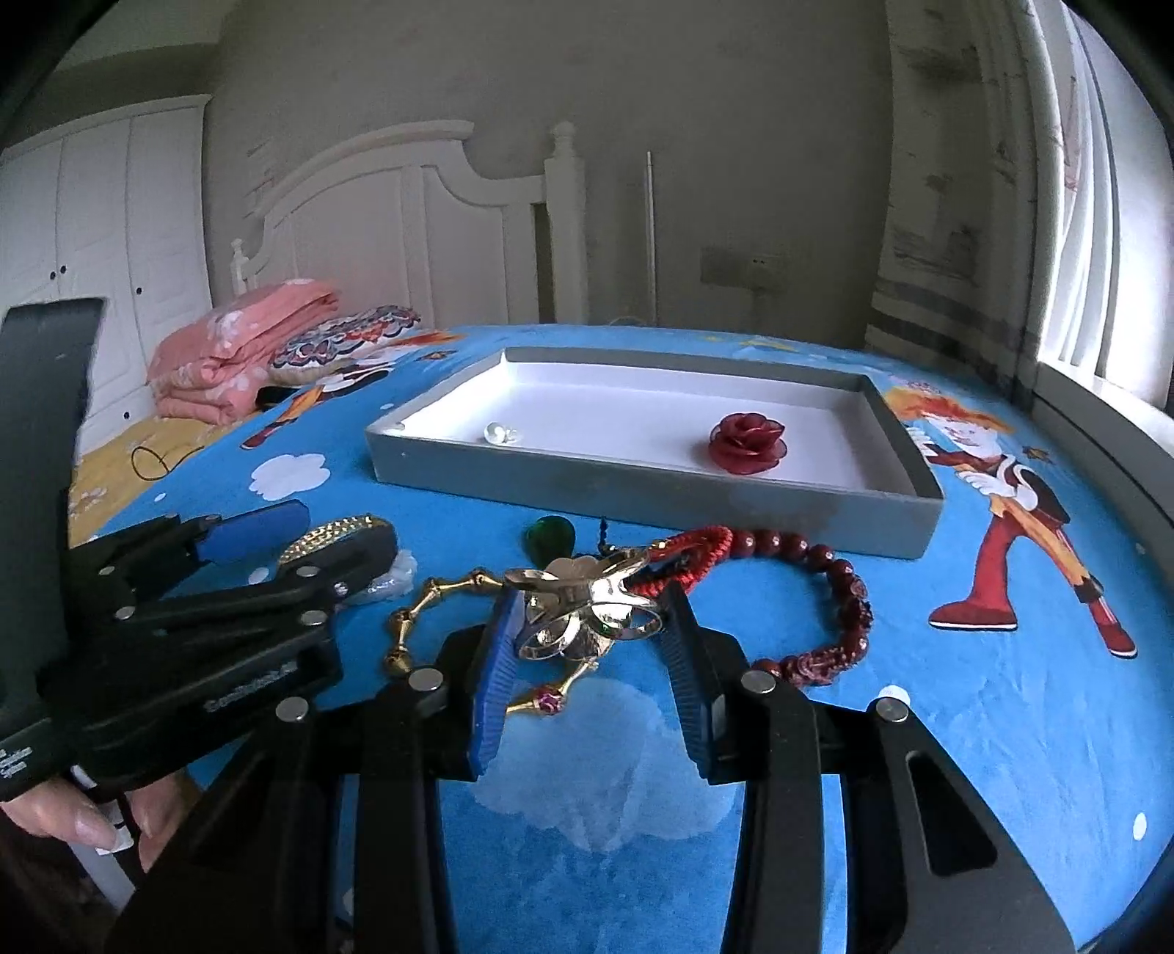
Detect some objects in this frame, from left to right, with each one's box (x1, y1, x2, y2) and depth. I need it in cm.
1. patterned pillow: [269, 305, 420, 385]; 77.1 cm
2. white rectangular tray: [367, 348, 941, 556]; 27.9 cm
3. gold bamboo bracelet: [383, 567, 598, 715]; 12.3 cm
4. green pendant: [523, 515, 575, 569]; 19.2 cm
5. red beaded bracelet: [627, 525, 873, 688]; 16.2 cm
6. dark red fabric flower: [709, 412, 787, 476]; 22.7 cm

